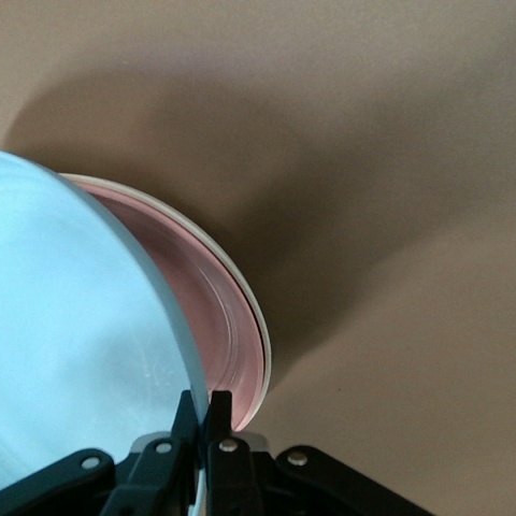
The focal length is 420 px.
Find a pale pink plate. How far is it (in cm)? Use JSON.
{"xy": [212, 305], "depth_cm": 21.3}
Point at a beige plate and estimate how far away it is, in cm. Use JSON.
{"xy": [212, 249], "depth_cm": 19.5}
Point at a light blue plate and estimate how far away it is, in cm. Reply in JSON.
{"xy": [29, 323], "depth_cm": 19.8}
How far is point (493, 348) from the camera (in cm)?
21.1
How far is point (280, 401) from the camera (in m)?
0.26
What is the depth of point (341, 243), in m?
0.20
